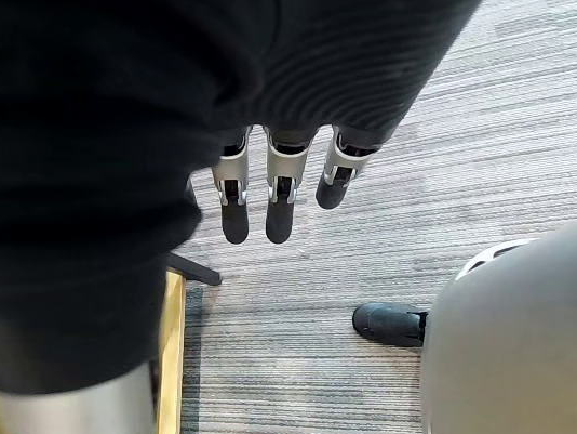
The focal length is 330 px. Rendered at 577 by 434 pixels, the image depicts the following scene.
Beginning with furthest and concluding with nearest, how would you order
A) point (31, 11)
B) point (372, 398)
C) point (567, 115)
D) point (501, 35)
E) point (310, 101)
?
point (501, 35)
point (567, 115)
point (372, 398)
point (310, 101)
point (31, 11)

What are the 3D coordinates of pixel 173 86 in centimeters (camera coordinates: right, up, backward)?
(-1.6, 1.8, -4.5)

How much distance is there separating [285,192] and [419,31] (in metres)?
0.10

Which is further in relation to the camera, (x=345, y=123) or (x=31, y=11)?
(x=345, y=123)

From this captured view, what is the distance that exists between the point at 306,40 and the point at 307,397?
570 millimetres

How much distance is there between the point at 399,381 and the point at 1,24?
0.58 m

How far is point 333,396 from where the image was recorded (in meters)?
0.51

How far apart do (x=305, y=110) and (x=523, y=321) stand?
0.545 feet

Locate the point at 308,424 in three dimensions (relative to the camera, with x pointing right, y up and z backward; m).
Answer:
(0.033, -0.338, -0.509)

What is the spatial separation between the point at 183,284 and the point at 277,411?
10.62 inches

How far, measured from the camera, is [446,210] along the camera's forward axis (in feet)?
1.85

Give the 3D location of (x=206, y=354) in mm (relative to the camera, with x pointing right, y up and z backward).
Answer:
(-154, -259, -586)

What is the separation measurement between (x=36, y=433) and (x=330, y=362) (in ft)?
1.77

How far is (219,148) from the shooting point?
64mm

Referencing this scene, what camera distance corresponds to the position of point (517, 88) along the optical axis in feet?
1.98

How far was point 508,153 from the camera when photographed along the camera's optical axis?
570 millimetres

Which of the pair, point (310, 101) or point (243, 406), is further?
point (243, 406)

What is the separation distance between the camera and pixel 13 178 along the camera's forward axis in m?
0.04

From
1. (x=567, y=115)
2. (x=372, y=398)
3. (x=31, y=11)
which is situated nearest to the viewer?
(x=31, y=11)

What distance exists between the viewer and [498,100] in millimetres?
603

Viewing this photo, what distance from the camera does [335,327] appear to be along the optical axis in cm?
54.7

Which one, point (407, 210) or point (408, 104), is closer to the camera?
point (408, 104)

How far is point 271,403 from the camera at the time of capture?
1.746 feet
